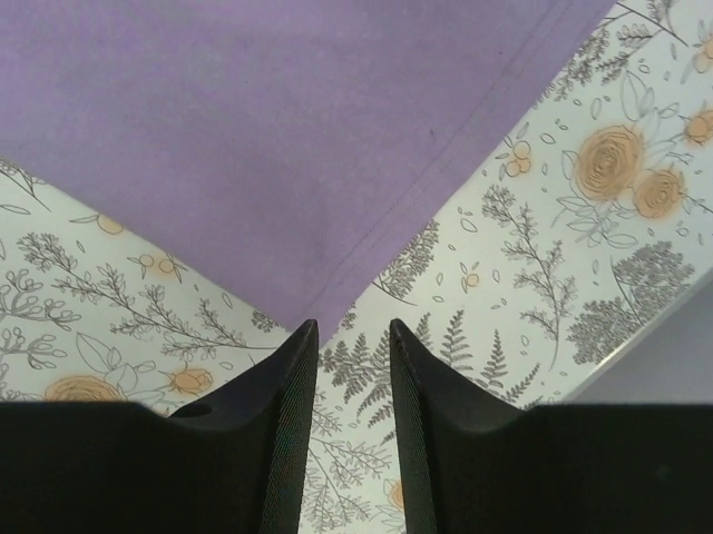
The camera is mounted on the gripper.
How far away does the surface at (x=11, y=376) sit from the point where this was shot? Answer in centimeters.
Around 21.3 centimetres
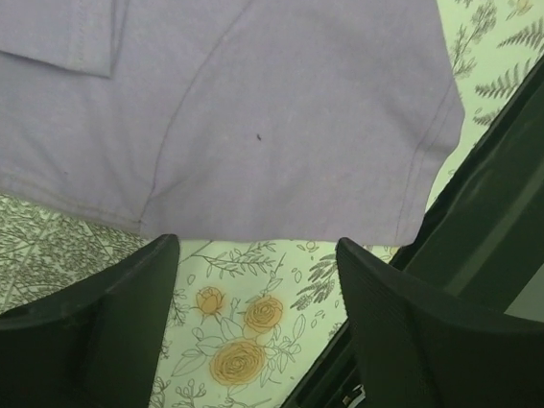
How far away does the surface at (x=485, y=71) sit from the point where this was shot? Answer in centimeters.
Around 24.3 centimetres
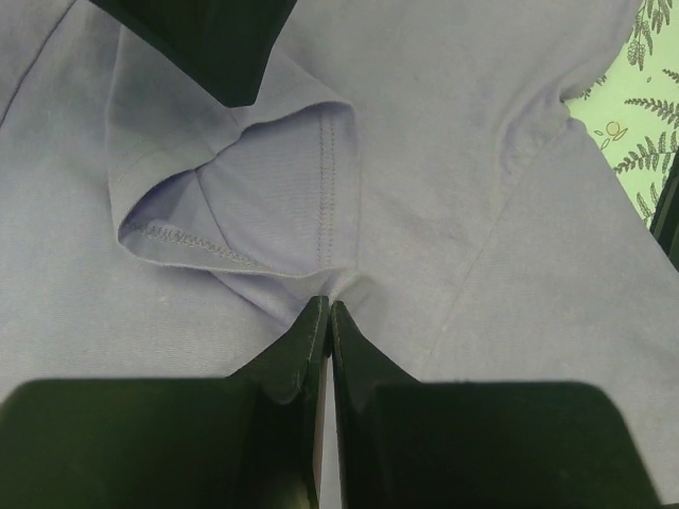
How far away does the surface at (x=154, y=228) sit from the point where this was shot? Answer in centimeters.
Around 17.3 centimetres
